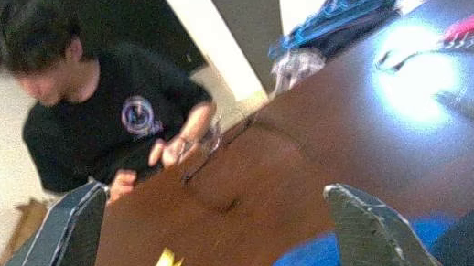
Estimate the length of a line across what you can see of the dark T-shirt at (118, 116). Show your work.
Physical span ~ 43.6 cm
Edge pixels: (40, 178), (178, 70)
Span in the image = sqrt((178 - 40)**2 + (178 - 70)**2) = 175 px
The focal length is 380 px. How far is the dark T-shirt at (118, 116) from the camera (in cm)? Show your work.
Distance from the camera = focal length * physical span / span in the image = 380 * 43.6 / 175 = 94.7 cm
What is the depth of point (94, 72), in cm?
87.1
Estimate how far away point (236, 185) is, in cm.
42.8
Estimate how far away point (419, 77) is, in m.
0.379
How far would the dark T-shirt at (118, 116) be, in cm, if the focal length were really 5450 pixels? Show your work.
Distance from the camera = focal length * physical span / span in the image = 5450 * 43.6 / 175 = 1357.8 cm
